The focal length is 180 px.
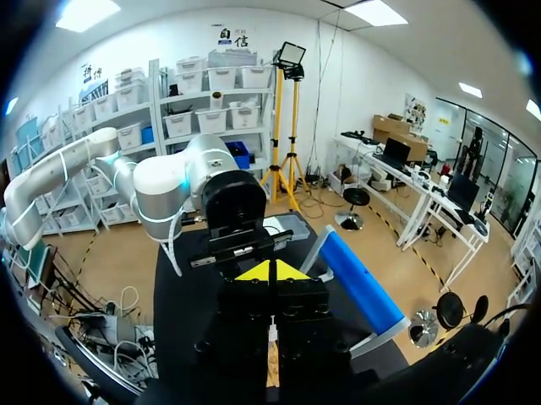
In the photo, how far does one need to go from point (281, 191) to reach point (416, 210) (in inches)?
68.88

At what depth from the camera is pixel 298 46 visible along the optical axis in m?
1.17

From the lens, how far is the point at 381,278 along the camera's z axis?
1310 millimetres

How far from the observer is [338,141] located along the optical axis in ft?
7.46

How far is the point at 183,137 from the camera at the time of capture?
1516 millimetres

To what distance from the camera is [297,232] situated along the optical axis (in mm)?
731

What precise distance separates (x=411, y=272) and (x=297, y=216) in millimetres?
1520

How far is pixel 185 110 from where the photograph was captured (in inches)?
61.97

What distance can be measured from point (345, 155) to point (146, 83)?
10.188ft

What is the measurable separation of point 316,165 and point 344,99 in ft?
4.01

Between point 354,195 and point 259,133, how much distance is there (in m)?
1.42

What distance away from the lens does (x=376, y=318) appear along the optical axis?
0.782ft

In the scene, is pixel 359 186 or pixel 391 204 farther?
pixel 359 186

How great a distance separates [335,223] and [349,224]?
0.17m

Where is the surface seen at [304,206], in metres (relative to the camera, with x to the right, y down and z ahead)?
(0.393, 0.110, 2.277)

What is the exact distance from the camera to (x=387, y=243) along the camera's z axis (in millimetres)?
1676

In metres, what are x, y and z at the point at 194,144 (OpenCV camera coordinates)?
(-0.163, -0.109, 0.330)

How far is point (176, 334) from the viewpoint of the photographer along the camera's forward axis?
35.6 cm

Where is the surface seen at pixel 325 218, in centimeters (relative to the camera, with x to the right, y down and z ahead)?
(61.8, 25.4, 206.8)

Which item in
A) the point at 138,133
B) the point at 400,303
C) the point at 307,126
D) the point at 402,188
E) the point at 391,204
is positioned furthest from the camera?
the point at 402,188

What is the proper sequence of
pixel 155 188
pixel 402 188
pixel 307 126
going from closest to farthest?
pixel 155 188 → pixel 307 126 → pixel 402 188

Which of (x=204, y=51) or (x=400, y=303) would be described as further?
(x=204, y=51)
